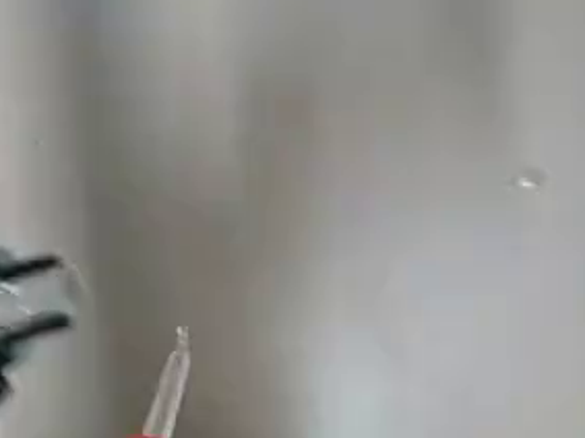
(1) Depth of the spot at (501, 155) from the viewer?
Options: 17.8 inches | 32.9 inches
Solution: 17.8 inches
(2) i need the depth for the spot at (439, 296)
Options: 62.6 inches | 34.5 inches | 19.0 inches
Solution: 19.0 inches
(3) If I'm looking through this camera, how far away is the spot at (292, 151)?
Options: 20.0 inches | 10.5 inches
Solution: 20.0 inches
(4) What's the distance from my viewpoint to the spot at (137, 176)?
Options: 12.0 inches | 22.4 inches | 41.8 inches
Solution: 22.4 inches
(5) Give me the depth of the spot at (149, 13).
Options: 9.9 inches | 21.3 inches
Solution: 21.3 inches
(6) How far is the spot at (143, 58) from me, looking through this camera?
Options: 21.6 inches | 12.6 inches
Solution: 21.6 inches
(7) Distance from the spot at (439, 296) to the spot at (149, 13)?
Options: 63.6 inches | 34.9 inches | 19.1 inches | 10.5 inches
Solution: 10.5 inches
